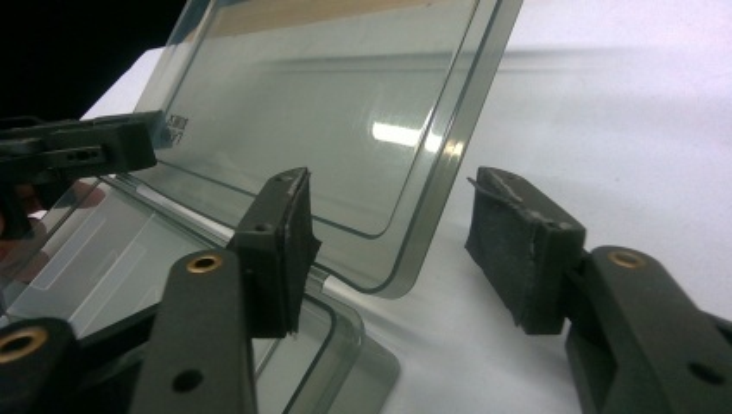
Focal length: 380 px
<question>What is the Euclidean distance between the surface at 631,114 and the surface at 561,25 (inches)? Tell me briefly.</question>
<answer>The surface at 631,114 and the surface at 561,25 sit about 2.3 inches from each other.</answer>
<question>What is the Euclidean distance between the surface at 532,106 and the surface at 448,299 (inches)? Tell me briefly.</question>
<answer>The surface at 532,106 and the surface at 448,299 sit about 3.1 inches from each other.</answer>
<question>What is the Euclidean distance between the surface at 679,271 and the surface at 144,78 (inches)? Tell me briefly.</question>
<answer>The surface at 679,271 and the surface at 144,78 sit about 18.3 inches from each other.</answer>
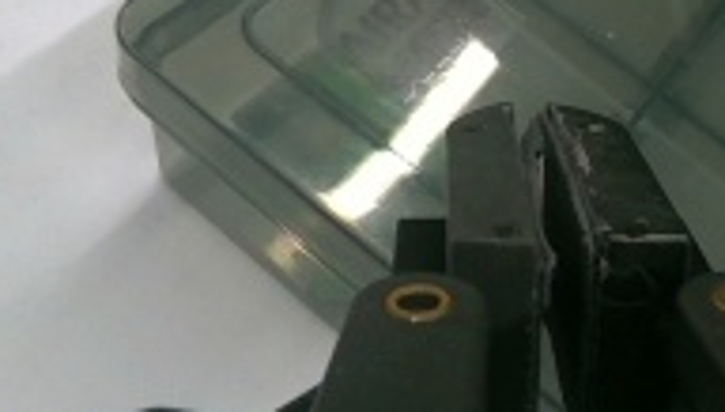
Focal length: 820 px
<question>What is the Euclidean distance between the surface at 466,372 and the surface at 251,156 (inches)? Tell me briefly.</question>
<answer>The surface at 466,372 and the surface at 251,156 sit about 2.5 inches from each other.</answer>
<question>What is the Euclidean distance between the surface at 696,160 and the surface at 488,77 (inches)? Tell me briefly.</question>
<answer>The surface at 696,160 and the surface at 488,77 sit about 2.1 inches from each other.</answer>
<question>What is the Euclidean distance between the surface at 583,209 and the surface at 213,92 (inches)? Tell me briefly.</question>
<answer>The surface at 583,209 and the surface at 213,92 sit about 4.1 inches from each other.</answer>
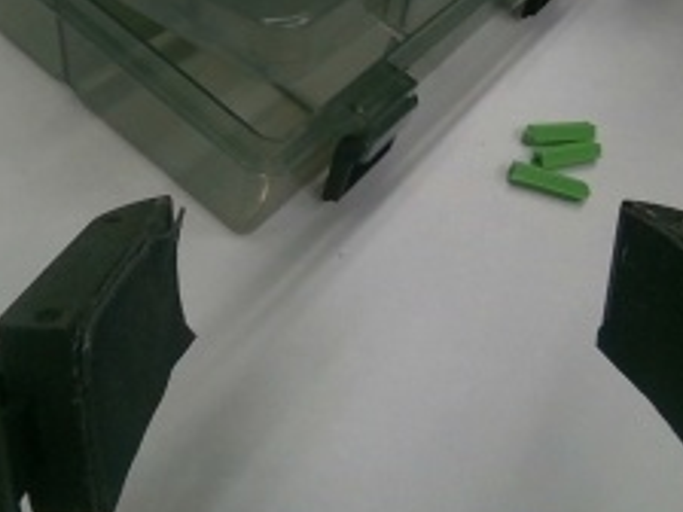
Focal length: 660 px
<question>What is the Euclidean distance between the surface at 7,364 and the surface at 266,245 (inches)? Tell me briefly.</question>
<answer>The surface at 7,364 and the surface at 266,245 sit about 4.0 inches from each other.</answer>
<question>What is the Euclidean distance between the surface at 99,141 and the surface at 22,227 (inches)? Tell me briefly.</question>
<answer>The surface at 99,141 and the surface at 22,227 sit about 1.2 inches from each other.</answer>
<question>What is the Euclidean distance between the surface at 654,239 and the surface at 196,464 (inches)? Tell me briefly.</question>
<answer>The surface at 654,239 and the surface at 196,464 sit about 3.9 inches from each other.</answer>
